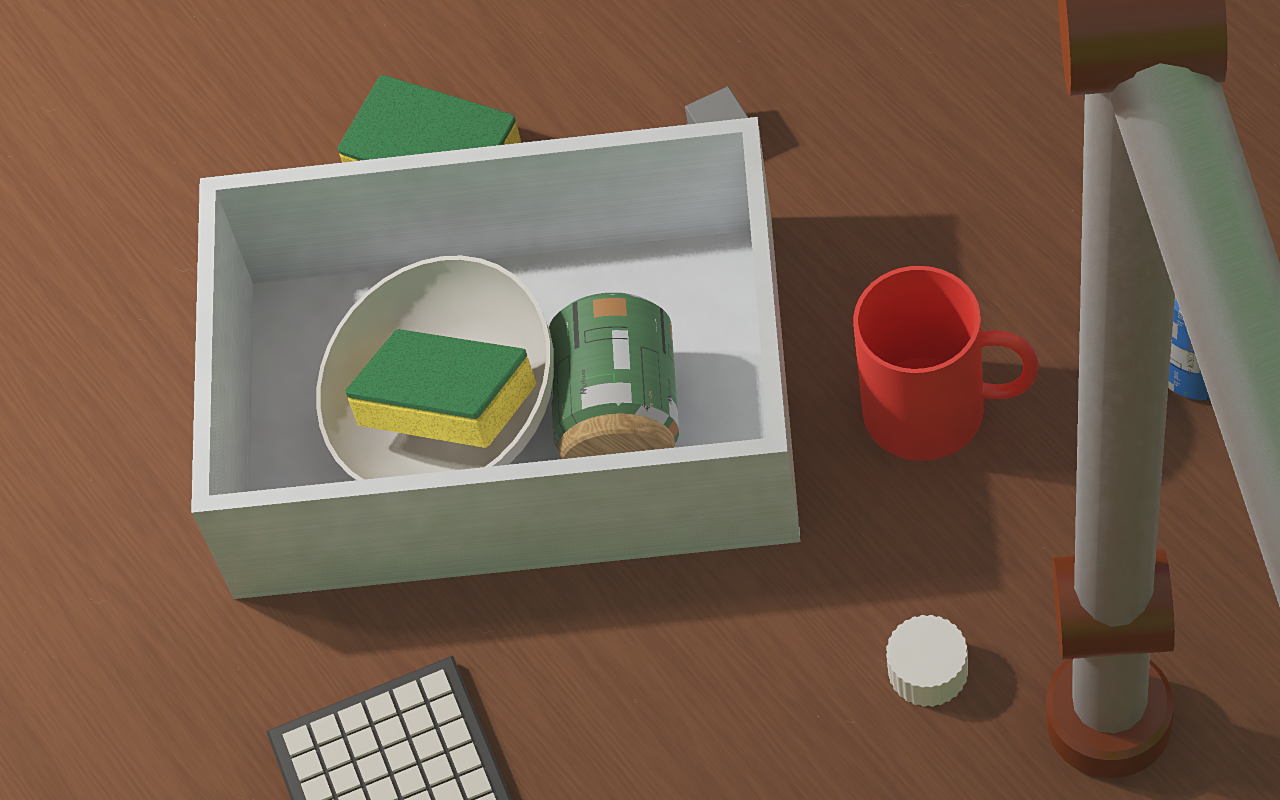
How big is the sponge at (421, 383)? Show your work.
Actual size ≈ 11.3 cm
Endpoints: (359, 373), (522, 401)
Size in pixels = √((522 - 359)² + (401 - 373)²) = 165 px
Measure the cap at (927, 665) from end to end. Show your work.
Actual size ≈ 5.6 cm
Endpoints: (927, 616), (927, 705)
Size in pixels = 705 - 616 = 89 px
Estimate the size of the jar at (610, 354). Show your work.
Actual size ≈ 11.1 cm
Endpoints: (606, 293), (617, 453)
Size in pixels = √((617 - 606)² + (453 - 293)²) = 160 px
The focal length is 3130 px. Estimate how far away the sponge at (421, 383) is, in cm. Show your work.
Depth = focal length × actual size / size in pixels = 3130 × 11.3 / 165 = 214.4 cm
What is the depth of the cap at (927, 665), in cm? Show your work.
Depth = focal length × actual size / size in pixels = 3130 × 5.6 / 89 = 196.9 cm
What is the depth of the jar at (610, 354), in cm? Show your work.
Depth = focal length × actual size / size in pixels = 3130 × 11.1 / 160 = 217.1 cm
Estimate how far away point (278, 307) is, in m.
2.201
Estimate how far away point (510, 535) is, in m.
2.033
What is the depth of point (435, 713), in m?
2.008
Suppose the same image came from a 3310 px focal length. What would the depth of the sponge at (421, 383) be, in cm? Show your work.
Depth = focal length × actual size / size in pixels = 3310 × 11.3 / 165 = 226.7 cm
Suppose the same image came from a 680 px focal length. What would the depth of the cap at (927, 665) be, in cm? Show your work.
Depth = focal length × actual size / size in pixels = 680 × 5.6 / 89 = 42.8 cm
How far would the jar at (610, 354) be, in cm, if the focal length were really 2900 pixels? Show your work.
Depth = focal length × actual size / size in pixels = 2900 × 11.1 / 160 = 201.2 cm
